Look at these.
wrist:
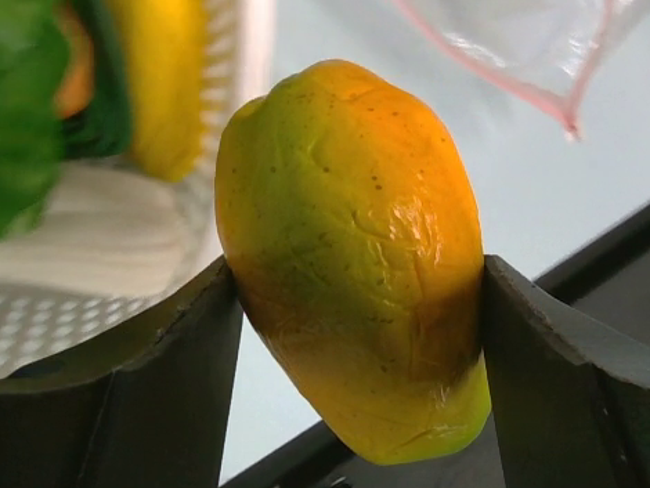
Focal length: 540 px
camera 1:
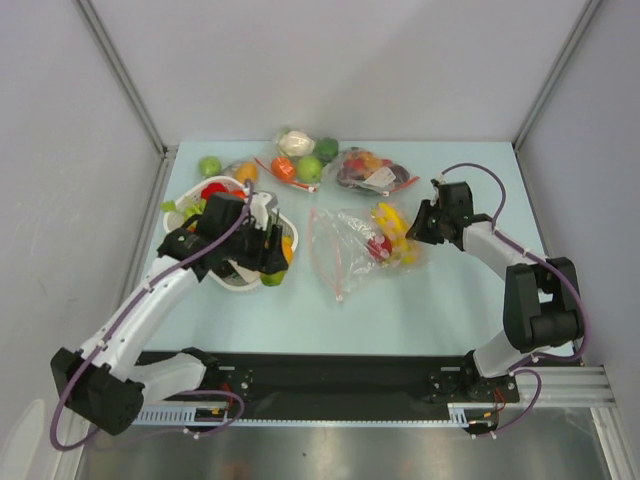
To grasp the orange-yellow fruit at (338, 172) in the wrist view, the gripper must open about 59 millimetres.
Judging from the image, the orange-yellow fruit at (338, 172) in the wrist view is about 96 millimetres long.
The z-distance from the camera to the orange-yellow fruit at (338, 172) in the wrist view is 112 millimetres.
